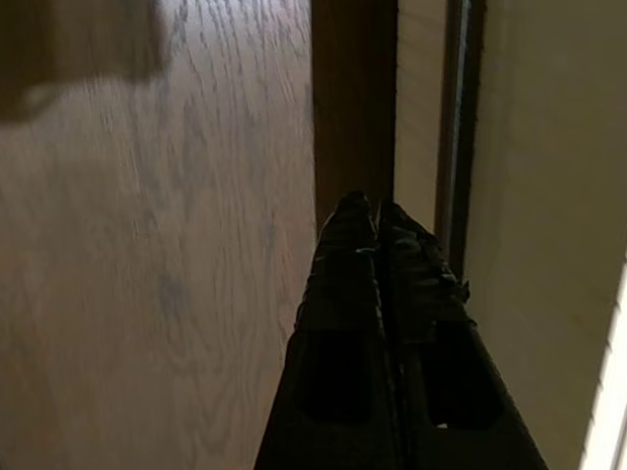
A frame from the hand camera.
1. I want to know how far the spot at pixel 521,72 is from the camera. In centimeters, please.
Roughly 32.9 centimeters.
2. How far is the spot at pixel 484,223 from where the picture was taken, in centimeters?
Roughly 38.6 centimeters.
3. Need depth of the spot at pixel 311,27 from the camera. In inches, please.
Roughly 24.8 inches.
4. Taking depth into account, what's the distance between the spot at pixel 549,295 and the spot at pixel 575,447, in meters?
Roughly 0.075 meters.
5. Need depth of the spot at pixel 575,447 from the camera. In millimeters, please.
Roughly 314 millimeters.
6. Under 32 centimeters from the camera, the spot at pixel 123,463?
Nope.
